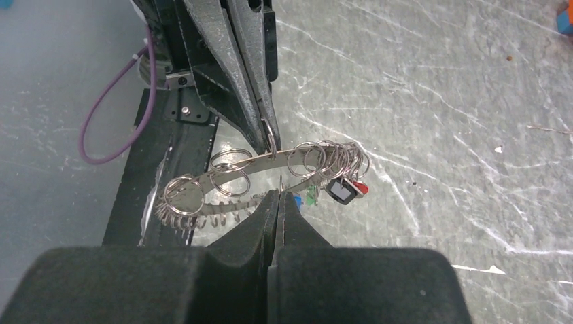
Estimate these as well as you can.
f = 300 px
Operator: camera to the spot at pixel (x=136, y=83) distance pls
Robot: Approximately 0.48 m.
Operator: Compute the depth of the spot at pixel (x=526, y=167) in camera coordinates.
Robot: Approximately 0.43 m.
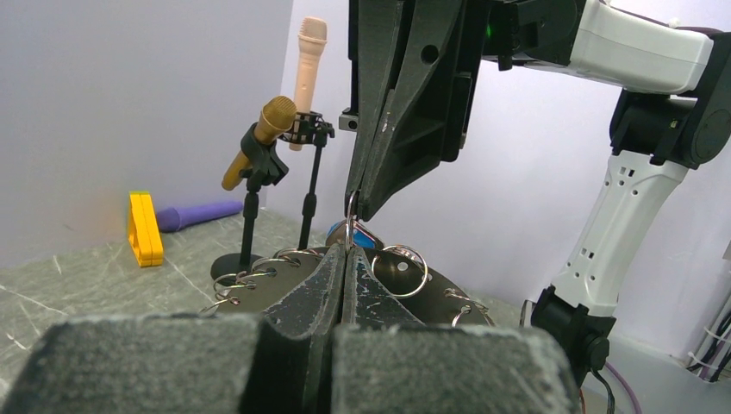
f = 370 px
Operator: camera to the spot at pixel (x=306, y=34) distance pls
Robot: Approximately 0.62 m.
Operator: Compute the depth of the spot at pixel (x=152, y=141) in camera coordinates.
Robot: Approximately 0.70 m.
